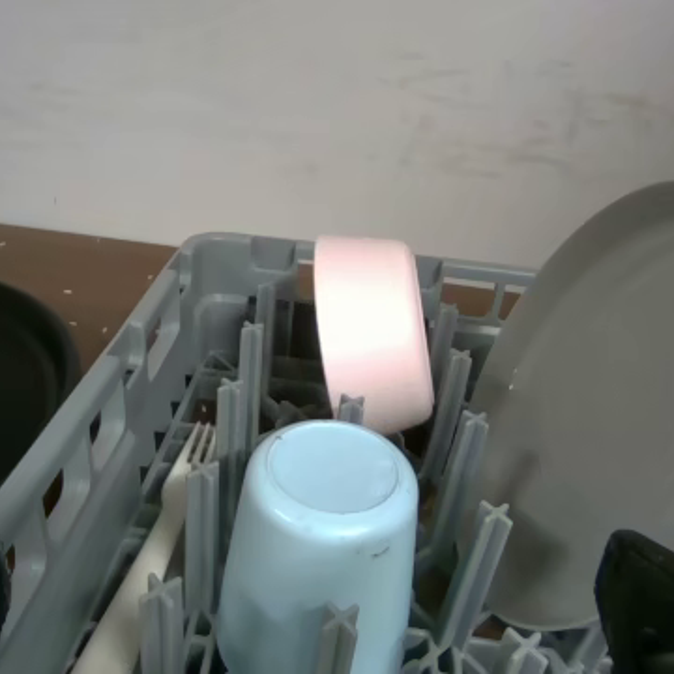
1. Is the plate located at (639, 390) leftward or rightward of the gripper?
right
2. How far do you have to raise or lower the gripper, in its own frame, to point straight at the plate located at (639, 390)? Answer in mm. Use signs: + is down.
51
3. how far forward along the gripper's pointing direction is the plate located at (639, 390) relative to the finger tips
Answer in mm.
144
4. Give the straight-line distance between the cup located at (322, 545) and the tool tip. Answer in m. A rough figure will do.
0.09
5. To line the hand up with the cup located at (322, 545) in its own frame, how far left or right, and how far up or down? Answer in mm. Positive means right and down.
8, 62
